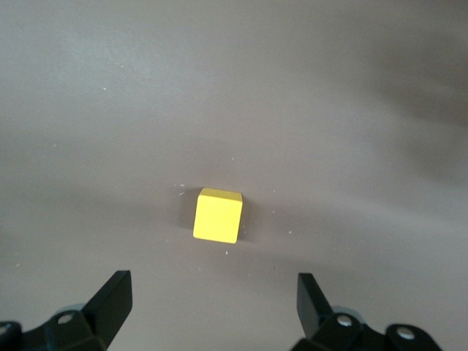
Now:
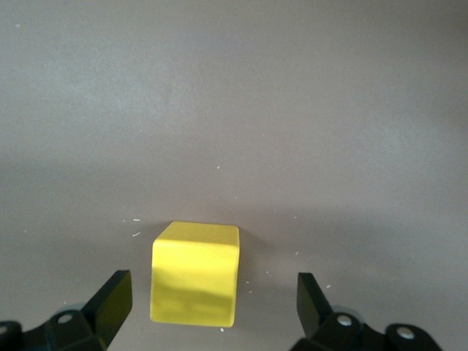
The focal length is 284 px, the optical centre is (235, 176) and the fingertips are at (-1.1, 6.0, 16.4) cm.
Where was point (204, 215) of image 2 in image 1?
[222, 185]
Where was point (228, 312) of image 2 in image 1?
[234, 236]
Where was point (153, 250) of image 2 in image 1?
[198, 200]
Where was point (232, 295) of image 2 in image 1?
[237, 228]
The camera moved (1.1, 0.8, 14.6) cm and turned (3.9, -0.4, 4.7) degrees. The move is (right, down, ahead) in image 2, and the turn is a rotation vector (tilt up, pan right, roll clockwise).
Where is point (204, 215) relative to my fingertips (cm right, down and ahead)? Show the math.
Same point in image 1: (222, 185)
Lens distortion: small
Without the rotation = (222, 185) rotated by (-3.9, 0.4, -4.7) degrees = (226, 205)
Parallax in x = 226 - 204 = 22 px
Pixels from centre = 226 - 235 = -9 px
Depth = (focal length * move right - pixels from centre * move ahead) / parallax = (284 * 1.1 - (-9) * 14.6) / 22 = (312.4 - (-131.4)) / 22 = 443.8 / 22 = 20.2 cm
Right of the camera = (x - centre x) * depth / focal length = (204 - 235) * 20.2 / 284 = -2.2 cm
Down from the camera = (y - centre y) * depth / focal length = (215 - 176) * 20.2 / 284 = 2.8 cm
From the fingertips = (right, down, depth) - fingertips = (-2.2, 2.8, 20.2) - (-1.1, 6.0, 16.4) = (-1.1, -3.2, 3.8) cm
Is that point where the fingertips would close? no
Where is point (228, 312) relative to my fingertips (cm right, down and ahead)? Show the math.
Same point in image 1: (234, 236)
Lens distortion: small
Without the rotation = (234, 236) rotated by (-3.9, 0.4, -4.7) degrees = (242, 256)
Parallax in y = 256 - 312 = -56 px
Pixels from centre = 256 - 176 = 80 px
Depth = (focal length * move down - pixels from centre * move ahead) / parallax = (284 * 0.8 - 80 * 14.6) / (-56) = (227.2 - 1168) / (-56) = -940.8 / (-56) = 16.8 cm
Right of the camera = (x - centre x) * depth / focal length = (228 - 235) * 16.8 / 284 = -0.4 cm
Down from the camera = (y - centre y) * depth / focal length = (312 - 176) * 16.8 / 284 = 8.0 cm
From the fingertips = (right, down, depth) - fingertips = (-0.4, 8.0, 16.8) - (-1.1, 6.0, 16.4) = (0.7, 2.0, 0.4) cm
Is that point where the fingertips would close? no
